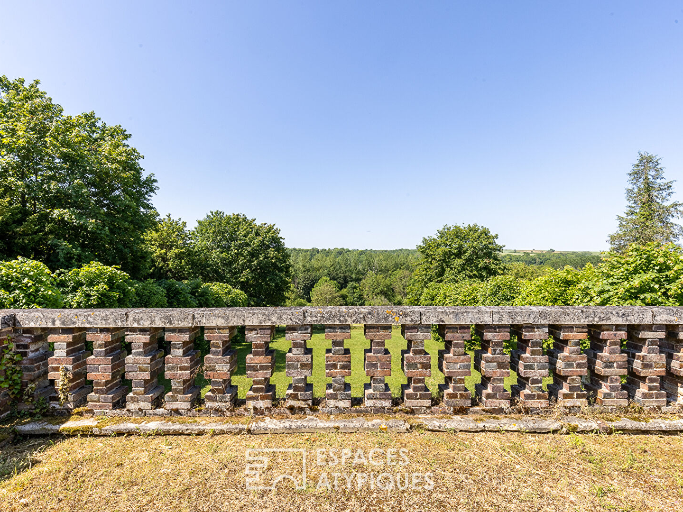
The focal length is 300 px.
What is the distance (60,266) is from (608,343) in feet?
52.2

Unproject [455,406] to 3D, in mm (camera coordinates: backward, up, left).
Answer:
(-2669, -1331, -1005)

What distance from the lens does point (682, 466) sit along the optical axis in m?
2.09

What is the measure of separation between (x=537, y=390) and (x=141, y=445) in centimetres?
328

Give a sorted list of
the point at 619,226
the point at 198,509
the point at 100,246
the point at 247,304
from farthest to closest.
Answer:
the point at 619,226 → the point at 247,304 → the point at 100,246 → the point at 198,509

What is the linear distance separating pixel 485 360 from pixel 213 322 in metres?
2.38

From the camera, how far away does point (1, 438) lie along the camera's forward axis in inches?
90.8

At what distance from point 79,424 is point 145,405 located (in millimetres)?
481

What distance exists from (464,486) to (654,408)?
209cm

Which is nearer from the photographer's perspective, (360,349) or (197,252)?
(360,349)

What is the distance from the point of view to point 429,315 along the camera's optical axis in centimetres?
261

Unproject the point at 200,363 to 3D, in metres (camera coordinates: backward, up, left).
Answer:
(-3.00, -1.08, 1.40)

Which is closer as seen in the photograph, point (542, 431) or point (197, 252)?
point (542, 431)

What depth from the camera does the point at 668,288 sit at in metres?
5.29

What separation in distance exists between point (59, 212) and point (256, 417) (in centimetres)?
1398

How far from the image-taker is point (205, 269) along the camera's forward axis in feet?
87.3

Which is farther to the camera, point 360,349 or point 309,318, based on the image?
point 360,349

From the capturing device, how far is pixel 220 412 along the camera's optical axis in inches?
103

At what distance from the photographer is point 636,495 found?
6.09 ft

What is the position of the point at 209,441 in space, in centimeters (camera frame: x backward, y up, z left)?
(-234, -144, 103)

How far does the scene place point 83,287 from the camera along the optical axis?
841 centimetres

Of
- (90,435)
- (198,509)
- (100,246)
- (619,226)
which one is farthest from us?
(619,226)

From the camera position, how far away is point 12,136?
11.8 m
